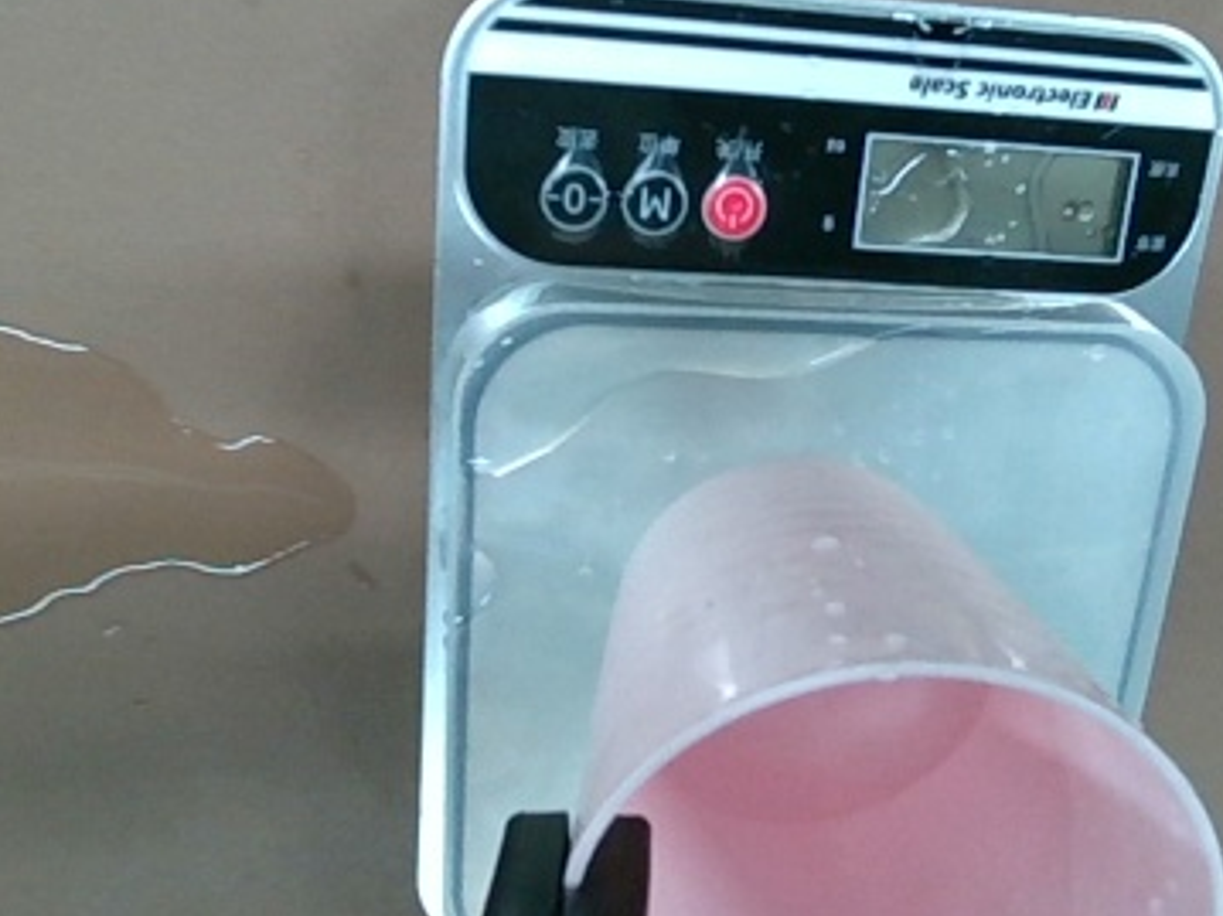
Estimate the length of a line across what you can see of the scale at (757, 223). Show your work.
Actual span ≈ 14.8 cm
Opposite edges: (432, 452), (1191, 479)
Span in pixels = √((1191 - 432)² + (479 - 452)²) = 759 px
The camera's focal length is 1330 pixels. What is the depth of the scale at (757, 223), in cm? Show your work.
Distance = focal length · actual span / span in pixels = 1330 · 14.8 / 759 = 25.9 cm
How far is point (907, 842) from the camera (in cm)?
21.4
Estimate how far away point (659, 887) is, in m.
0.201
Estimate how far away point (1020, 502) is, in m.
0.256
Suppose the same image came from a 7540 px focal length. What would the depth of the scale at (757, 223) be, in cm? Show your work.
Distance = focal length · actual span / span in pixels = 7540 · 14.8 / 759 = 147.0 cm
